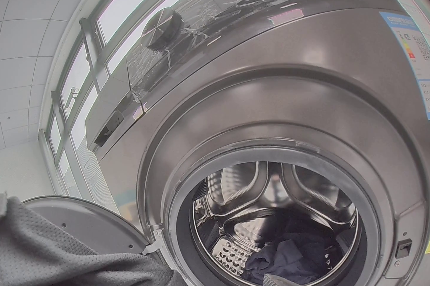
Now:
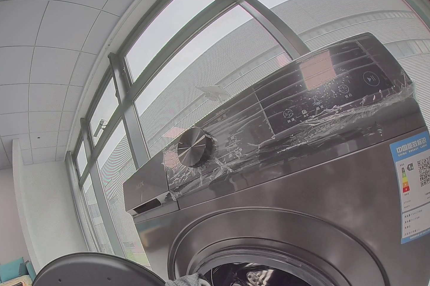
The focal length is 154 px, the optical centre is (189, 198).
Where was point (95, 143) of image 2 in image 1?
[67, 115]
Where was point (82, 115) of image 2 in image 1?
[52, 88]
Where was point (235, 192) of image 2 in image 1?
[214, 60]
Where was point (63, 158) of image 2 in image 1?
[36, 137]
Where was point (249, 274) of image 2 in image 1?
[236, 228]
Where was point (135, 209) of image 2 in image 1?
[96, 140]
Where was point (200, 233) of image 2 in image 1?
[172, 139]
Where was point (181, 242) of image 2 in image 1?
[151, 162]
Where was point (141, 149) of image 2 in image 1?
hidden
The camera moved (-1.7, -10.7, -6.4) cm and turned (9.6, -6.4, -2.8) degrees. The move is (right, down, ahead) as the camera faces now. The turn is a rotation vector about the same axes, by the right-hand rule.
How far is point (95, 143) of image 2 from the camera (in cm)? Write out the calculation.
Same point in image 1: (67, 115)
Lens distortion: too large to triangulate
Depth by eye ≈ 234.6 cm
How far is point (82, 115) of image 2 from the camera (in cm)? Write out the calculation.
Same point in image 1: (52, 88)
Lens distortion: too large to triangulate
Depth by eye ≈ 237.8 cm
